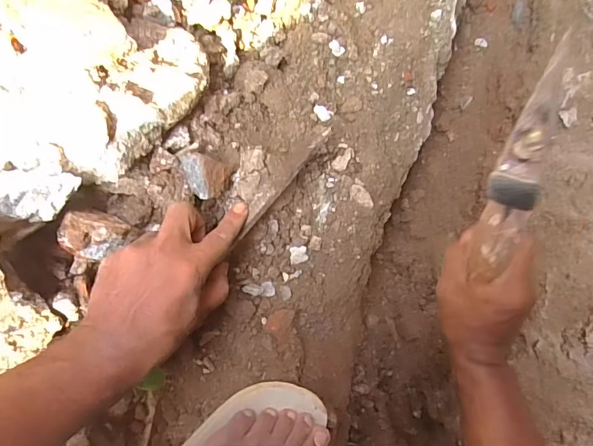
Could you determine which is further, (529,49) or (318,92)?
(529,49)

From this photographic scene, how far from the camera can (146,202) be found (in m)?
0.394

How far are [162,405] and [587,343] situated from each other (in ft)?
1.518

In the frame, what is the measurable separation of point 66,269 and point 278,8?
34.4 centimetres

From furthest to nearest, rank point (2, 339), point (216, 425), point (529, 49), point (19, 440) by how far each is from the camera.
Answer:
1. point (529, 49)
2. point (216, 425)
3. point (2, 339)
4. point (19, 440)

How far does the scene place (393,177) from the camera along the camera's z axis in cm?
52.9

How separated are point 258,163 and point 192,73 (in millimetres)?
97

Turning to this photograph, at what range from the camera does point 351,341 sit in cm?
57.6

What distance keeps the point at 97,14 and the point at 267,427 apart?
0.399m

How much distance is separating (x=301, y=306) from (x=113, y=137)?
26.1 cm

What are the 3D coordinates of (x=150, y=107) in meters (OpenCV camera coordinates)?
(-0.118, -0.093, 0.356)

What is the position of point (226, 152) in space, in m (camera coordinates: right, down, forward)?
(-0.065, -0.065, 0.407)

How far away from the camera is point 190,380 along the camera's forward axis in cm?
43.6

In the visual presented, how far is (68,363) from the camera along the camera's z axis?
0.297 metres

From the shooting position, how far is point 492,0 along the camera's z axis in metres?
0.715

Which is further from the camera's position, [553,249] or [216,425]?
[553,249]

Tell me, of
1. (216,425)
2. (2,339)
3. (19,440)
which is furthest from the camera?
(216,425)

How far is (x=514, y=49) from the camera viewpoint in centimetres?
68.0

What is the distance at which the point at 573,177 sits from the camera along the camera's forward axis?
0.541m

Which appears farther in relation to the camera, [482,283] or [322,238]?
[322,238]

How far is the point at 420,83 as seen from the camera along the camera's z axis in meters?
0.541

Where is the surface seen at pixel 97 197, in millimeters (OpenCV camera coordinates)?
(-182, -23, 402)

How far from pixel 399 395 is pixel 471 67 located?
54.0 centimetres
